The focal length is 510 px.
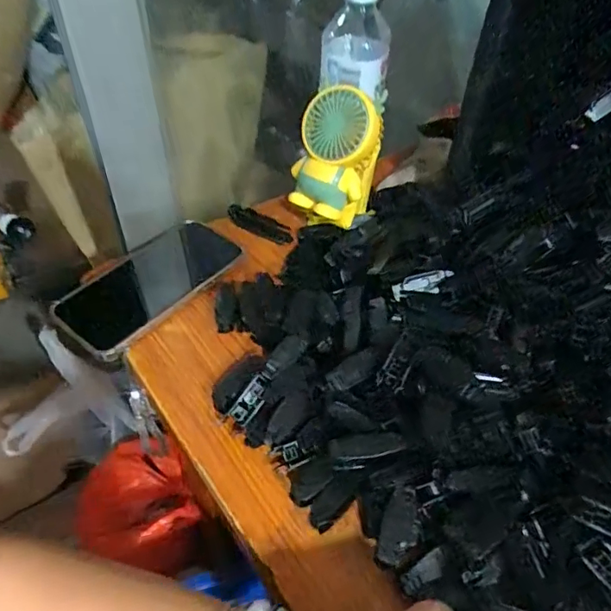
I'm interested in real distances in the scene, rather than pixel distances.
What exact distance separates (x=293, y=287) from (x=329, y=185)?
0.312 feet

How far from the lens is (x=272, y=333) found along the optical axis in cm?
43.3

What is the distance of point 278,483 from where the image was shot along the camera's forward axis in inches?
13.53

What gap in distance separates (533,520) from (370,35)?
47.0 centimetres

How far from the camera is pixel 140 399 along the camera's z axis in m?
0.453

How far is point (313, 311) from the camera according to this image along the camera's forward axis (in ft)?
1.401

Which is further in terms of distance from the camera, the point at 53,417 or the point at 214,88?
the point at 53,417

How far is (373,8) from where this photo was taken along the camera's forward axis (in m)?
0.487

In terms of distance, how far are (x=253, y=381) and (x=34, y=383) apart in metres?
0.902

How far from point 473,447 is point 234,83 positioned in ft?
2.197

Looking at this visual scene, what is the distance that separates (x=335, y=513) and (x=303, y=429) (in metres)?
0.057

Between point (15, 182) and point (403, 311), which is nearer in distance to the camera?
point (403, 311)

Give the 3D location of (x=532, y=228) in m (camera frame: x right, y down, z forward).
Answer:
(0.191, -0.065, 0.426)

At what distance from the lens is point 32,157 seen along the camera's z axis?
1.901 feet

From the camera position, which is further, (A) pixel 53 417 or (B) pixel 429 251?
(A) pixel 53 417

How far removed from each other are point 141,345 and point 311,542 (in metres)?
0.208

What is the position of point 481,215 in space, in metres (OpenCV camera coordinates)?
(0.151, -0.077, 0.435)

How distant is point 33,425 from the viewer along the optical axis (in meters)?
0.865

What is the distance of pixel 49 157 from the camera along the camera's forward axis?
58.0cm

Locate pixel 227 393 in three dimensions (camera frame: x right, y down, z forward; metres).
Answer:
(-0.058, 0.066, 0.380)

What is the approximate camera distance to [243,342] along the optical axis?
43.2 centimetres

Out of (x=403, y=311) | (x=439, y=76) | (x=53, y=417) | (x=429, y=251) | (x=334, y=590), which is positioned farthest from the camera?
(x=439, y=76)

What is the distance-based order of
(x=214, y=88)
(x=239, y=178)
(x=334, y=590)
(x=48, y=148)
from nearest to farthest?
(x=334, y=590) → (x=48, y=148) → (x=214, y=88) → (x=239, y=178)
